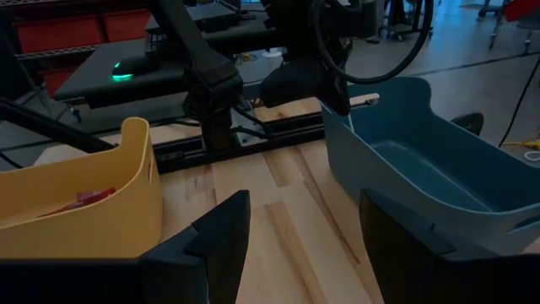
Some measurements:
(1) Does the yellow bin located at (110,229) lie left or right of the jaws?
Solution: left
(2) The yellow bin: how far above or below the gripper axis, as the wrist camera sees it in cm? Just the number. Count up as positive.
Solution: -10.9
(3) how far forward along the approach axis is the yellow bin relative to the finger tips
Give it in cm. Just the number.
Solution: 12.8
